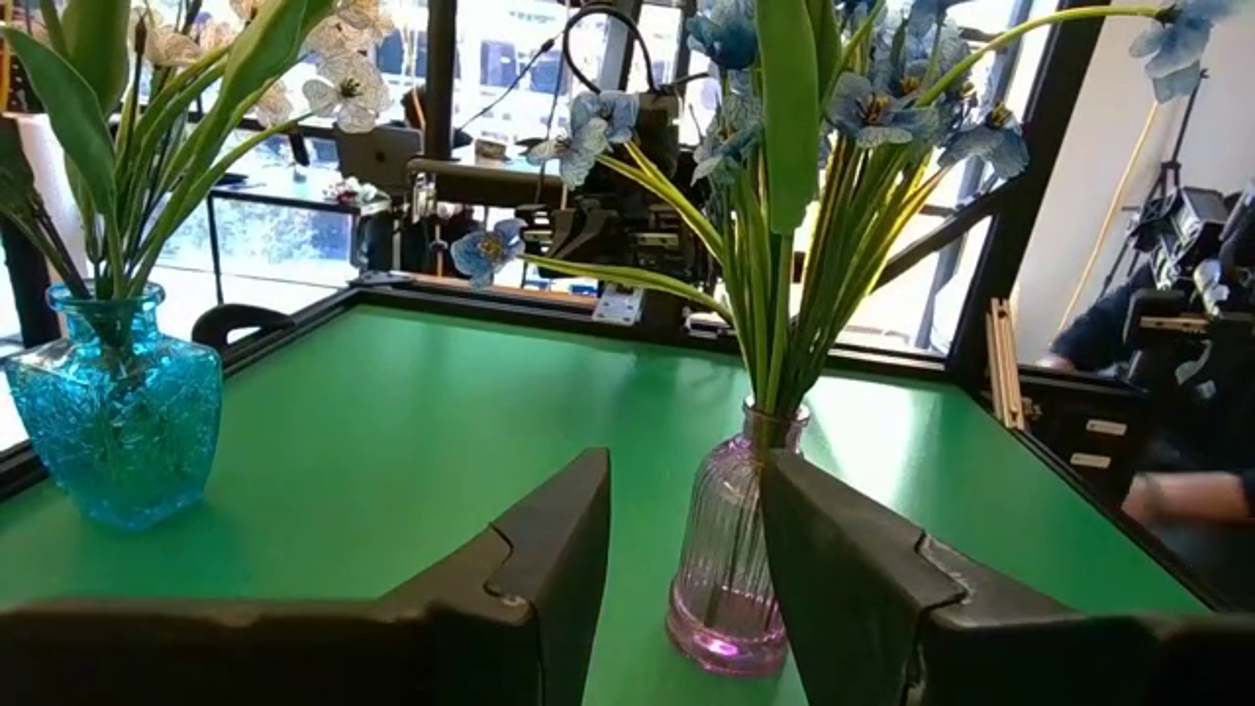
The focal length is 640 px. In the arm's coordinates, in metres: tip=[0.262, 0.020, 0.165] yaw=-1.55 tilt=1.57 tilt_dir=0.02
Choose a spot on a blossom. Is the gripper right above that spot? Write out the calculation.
Blossom: at (481, 252)
Where the gripper would land: below the picture
Gap right in the picture ≈ -0.075 m
Gap up in the picture ≈ 0.171 m
Picture right, in the arm's axes = (cos(yaw), sin(yaw)) = (cos(-1.55), sin(-1.55)) = (0.021, -1.000)
Picture up, in the arm's axes = (-sin(yaw), cos(yaw)) = (1.000, 0.021)
Move = gap right × picture right + gap up × picture up = -0.075 × (0.021, -1.000) + 0.171 × (1.000, 0.021) = (0.169, 0.079) m
New position = tip + move = (0.262, 0.020) + (0.169, 0.079) = (0.431, 0.099) m
Length of the move = √(0.169² + 0.079²) = 0.187 m
Lined up (within 0.02 m)? 0.187 ≥ 0.02, so no
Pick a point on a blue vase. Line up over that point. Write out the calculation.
Blue vase: at (114, 389)
Where the gripper would land: below the picture
Gap right in the picture ≈ -0.262 m
Gap up in the picture ≈ 0.194 m
Picture right, in the arm's axes = (cos(yaw), sin(yaw)) = (cos(-1.55), sin(-1.55)) = (0.021, -1.000)
Picture up, in the arm's axes = (-sin(yaw), cos(yaw)) = (1.000, 0.021)
Move = gap right × picture right + gap up × picture up = -0.262 × (0.021, -1.000) + 0.194 × (1.000, 0.021) = (0.188, 0.266) m
New position = tip + move = (0.262, 0.020) + (0.188, 0.266) = (0.450, 0.286) m
Length of the move = √(0.188² + 0.266²) = 0.326 m
Lined up to begin with (within 0.02 m)? 0.326 ≥ 0.02, so no
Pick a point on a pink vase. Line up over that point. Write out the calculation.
Pink vase: at (726, 626)
Where the gripper would land: below the picture
Gap right in the picture ≈ 0.054 m
Gap up in the picture ≈ 0.147 m
Picture right, in the arm's axes = (cos(yaw), sin(yaw)) = (cos(-1.55), sin(-1.55)) = (0.021, -1.000)
Picture up, in the arm's axes = (-sin(yaw), cos(yaw)) = (1.000, 0.021)
Move = gap right × picture right + gap up × picture up = 0.054 × (0.021, -1.000) + 0.147 × (1.000, 0.021) = (0.148, -0.051) m
New position = tip + move = (0.262, 0.020) + (0.148, -0.051) = (0.410, -0.031) m
Length of the move = √(0.148² + (-0.051)²) = 0.157 m
Lined up to begin with (within 0.02 m)? 0.157 ≥ 0.02, so no
